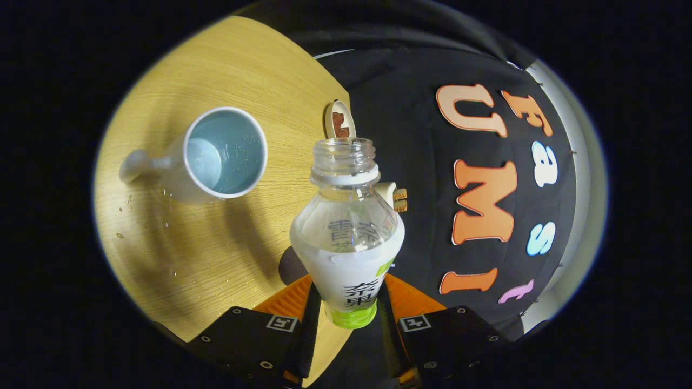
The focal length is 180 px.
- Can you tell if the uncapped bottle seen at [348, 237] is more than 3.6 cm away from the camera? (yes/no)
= yes
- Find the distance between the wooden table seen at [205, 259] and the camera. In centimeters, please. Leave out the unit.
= 15.9
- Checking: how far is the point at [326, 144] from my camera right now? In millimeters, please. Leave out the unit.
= 74
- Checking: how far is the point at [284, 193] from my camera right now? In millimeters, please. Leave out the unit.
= 327
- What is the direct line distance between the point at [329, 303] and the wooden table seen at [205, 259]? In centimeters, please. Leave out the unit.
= 17.8
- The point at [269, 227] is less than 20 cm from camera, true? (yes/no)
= no
